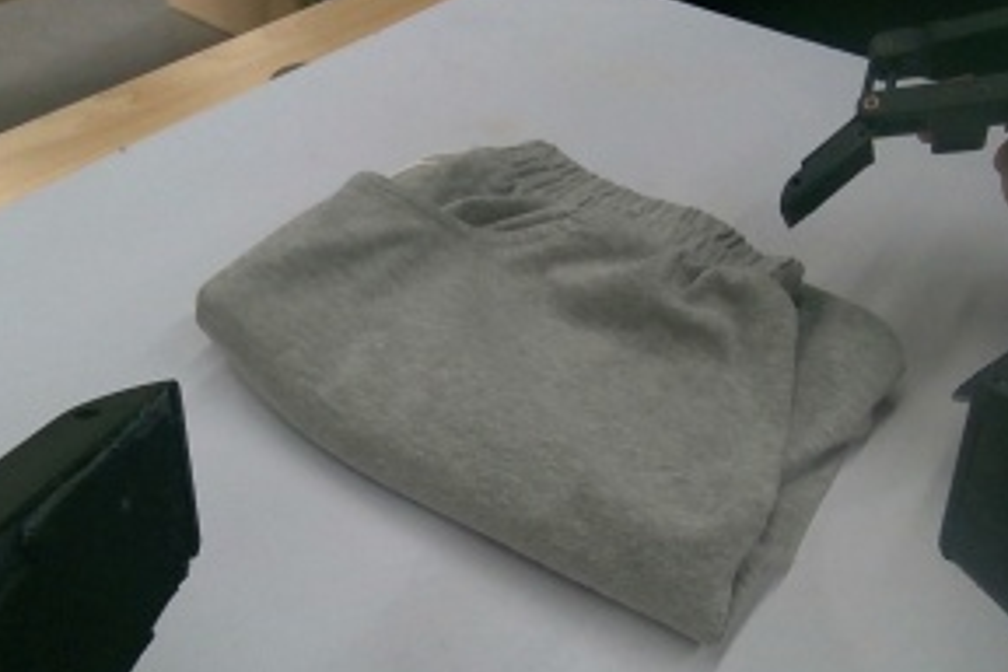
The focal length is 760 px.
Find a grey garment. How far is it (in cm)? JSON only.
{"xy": [516, 330], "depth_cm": 29.9}
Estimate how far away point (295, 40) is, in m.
0.547
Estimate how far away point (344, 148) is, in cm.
41.6
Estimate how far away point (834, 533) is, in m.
0.264
